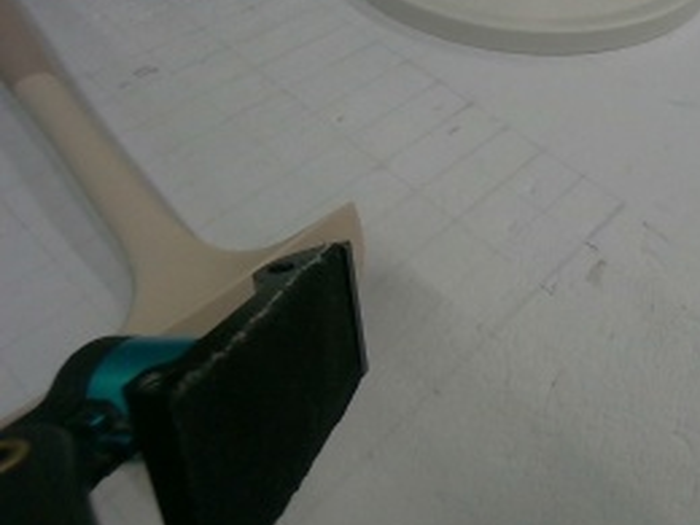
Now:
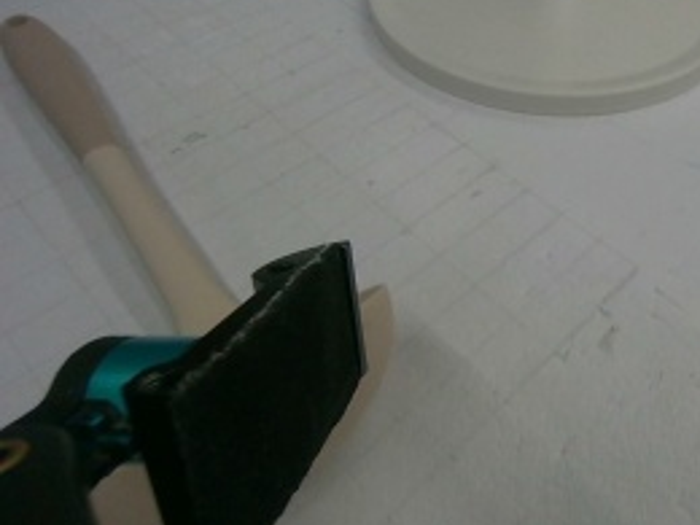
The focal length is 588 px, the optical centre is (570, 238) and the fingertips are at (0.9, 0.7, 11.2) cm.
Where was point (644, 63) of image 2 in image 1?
[626, 1]
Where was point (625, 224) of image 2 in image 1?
[610, 160]
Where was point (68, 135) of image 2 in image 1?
out of view
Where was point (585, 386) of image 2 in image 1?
[574, 319]
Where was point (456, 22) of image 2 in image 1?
out of view
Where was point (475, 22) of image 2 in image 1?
out of view
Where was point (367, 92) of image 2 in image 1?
[334, 29]
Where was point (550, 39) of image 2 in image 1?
out of view
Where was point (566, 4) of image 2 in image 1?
out of view
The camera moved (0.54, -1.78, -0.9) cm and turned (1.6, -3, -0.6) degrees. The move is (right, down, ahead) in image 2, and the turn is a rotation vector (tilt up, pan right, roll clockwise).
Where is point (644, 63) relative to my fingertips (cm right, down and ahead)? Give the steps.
Match in image 1: (626, 1)
Lens distortion: small
Without the rotation = (626, 1) rotated by (-1.6, 3, 0.6) degrees = (659, 19)
Parallax in y = 19 - 63 = -44 px
Pixels from centre = 19 - 238 = -219 px
Depth = (focal length * move down - pixels from centre * move ahead) / parallax = (588 * (-1.78) - (-219) * (-0.9)) / (-44) = (-1046.64 - 197.1) / (-44) = -1243.74 / (-44) = 28.3 cm
Right of the camera = (x - centre x) * depth / focal length = (644 - 570) * 28.3 / 588 = 3.6 cm
Down from the camera = (y - centre y) * depth / focal length = (63 - 238) * 28.3 / 588 = -8.4 cm
From the fingertips = (right, down, depth) - fingertips = (3.6, -8.4, 28.3) - (0.9, 0.7, 11.2) = (2.7, -9.1, 17.1) cm
Would the fingertips close on that exact spot? no
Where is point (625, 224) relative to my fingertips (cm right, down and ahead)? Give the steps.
Match in image 1: (610, 160)
Lens distortion: small
Without the rotation = (610, 160) rotated by (-1.6, 3, 0.6) degrees = (642, 177)
Parallax in y = 177 - 224 = -47 px
Pixels from centre = 177 - 238 = -61 px
Depth = (focal length * move down - pixels from centre * move ahead) / parallax = (588 * (-1.78) - (-61) * (-0.9)) / (-47) = (-1046.64 - 54.9) / (-47) = -1101.54 / (-47) = 23.4 cm
Right of the camera = (x - centre x) * depth / focal length = (625 - 570) * 23.4 / 588 = 2.2 cm
Down from the camera = (y - centre y) * depth / focal length = (224 - 238) * 23.4 / 588 = -0.6 cm
From the fingertips = (right, down, depth) - fingertips = (2.2, -0.6, 23.4) - (0.9, 0.7, 11.2) = (1.3, -1.3, 12.2) cm
Would the fingertips close on that exact spot? no
